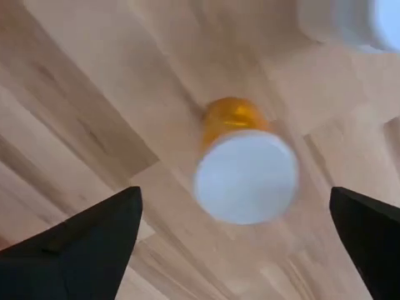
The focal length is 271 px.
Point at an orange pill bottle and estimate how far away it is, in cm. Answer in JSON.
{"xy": [244, 163], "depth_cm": 11.3}
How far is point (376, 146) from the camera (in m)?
0.19
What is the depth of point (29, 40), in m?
0.14
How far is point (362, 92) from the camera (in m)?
0.17
